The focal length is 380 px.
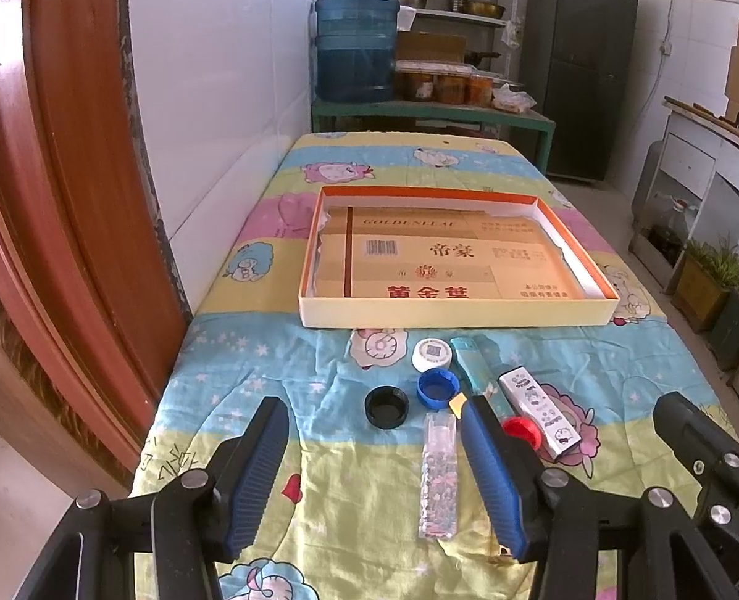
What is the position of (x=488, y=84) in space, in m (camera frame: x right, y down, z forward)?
(0.402, -0.735, 1.095)

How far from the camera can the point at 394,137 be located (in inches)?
30.83

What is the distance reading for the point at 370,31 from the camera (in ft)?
3.135

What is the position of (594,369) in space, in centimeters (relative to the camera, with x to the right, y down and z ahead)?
(19.5, 6.0, 28.4)

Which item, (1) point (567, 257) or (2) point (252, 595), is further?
(1) point (567, 257)

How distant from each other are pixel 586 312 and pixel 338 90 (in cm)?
106.2

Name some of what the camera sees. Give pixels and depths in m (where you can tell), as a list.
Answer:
- blue cap [436,387]: 0.273 m
- blue water jug [356,48]
- white cap [431,353]: 0.286 m
- black cap [385,406]: 0.257 m
- dark fridge [578,60]: 1.595 m
- clear glitter case [438,473]

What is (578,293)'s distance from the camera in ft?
1.201

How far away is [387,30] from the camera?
964 millimetres

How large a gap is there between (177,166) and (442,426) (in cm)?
29.7

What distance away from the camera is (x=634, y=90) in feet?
5.556

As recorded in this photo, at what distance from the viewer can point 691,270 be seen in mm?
1044

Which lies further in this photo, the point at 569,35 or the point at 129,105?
the point at 569,35

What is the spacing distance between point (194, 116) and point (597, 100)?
92.25 inches

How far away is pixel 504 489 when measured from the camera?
0.248 ft

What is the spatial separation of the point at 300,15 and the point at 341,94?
34.1cm

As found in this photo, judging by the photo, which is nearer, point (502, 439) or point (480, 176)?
point (502, 439)

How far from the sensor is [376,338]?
31.2 cm
